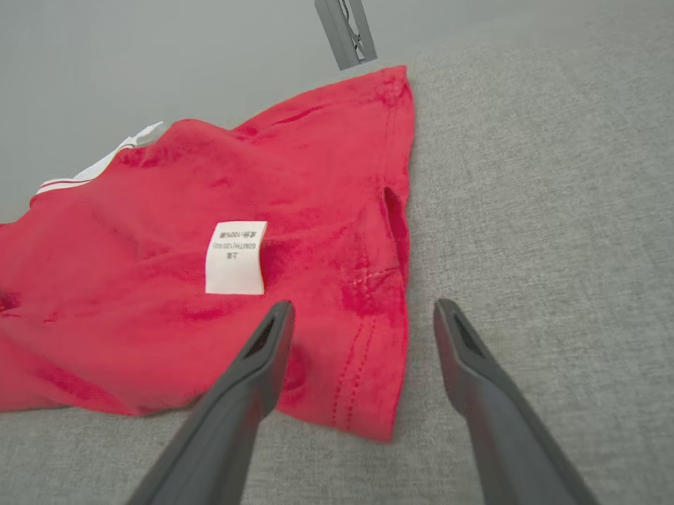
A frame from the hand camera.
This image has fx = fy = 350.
The surface at x=248, y=193 lies at a distance from the surface at x=380, y=43 of about 47.6 centimetres.
From the lens, the surface at x=248, y=193 is about 20.3 centimetres away.
With the surface at x=379, y=272 set to zero depth, the surface at x=103, y=393 sits at 2.4 centimetres.
The surface at x=103, y=393 lies at a distance from the surface at x=390, y=254 of about 13.5 centimetres.
When the surface at x=72, y=194 and the surface at x=587, y=167 are compared by distance to the camera, the closer is the surface at x=587, y=167.
